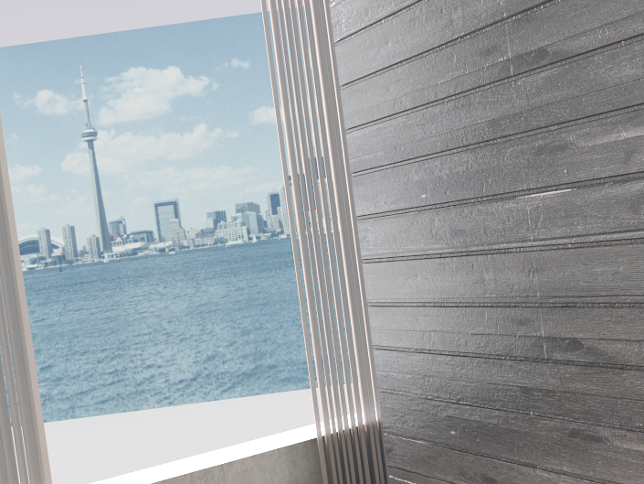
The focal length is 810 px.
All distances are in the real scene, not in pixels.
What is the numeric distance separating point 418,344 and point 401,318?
3.6 inches

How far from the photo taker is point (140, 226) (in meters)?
31.2

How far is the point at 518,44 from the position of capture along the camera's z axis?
71.1 inches

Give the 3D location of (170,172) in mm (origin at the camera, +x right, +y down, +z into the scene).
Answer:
(-5896, -2699, 31273)

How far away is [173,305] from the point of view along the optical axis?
31.3m

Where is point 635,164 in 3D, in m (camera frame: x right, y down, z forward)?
(0.60, -0.15, 1.60)

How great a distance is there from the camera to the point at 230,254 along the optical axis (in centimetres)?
3140

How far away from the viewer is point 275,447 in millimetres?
2798

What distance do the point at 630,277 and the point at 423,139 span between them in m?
0.66

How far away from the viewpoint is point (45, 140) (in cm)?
3098

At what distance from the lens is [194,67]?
103ft

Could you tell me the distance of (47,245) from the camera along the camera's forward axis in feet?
102

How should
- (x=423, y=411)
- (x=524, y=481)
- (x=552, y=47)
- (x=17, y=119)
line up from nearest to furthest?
(x=552, y=47) → (x=524, y=481) → (x=423, y=411) → (x=17, y=119)

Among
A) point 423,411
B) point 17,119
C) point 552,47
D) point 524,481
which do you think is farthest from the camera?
point 17,119

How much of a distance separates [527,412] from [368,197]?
74 cm

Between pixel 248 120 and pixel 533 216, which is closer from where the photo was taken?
pixel 533 216

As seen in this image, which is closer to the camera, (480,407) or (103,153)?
(480,407)

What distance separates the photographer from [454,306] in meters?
2.07

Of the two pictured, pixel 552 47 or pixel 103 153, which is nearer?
pixel 552 47

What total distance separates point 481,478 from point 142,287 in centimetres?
3011

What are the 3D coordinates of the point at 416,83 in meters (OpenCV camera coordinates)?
(0.24, -0.40, 2.09)

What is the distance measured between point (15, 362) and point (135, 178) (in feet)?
97.7

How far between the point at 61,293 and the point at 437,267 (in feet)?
101
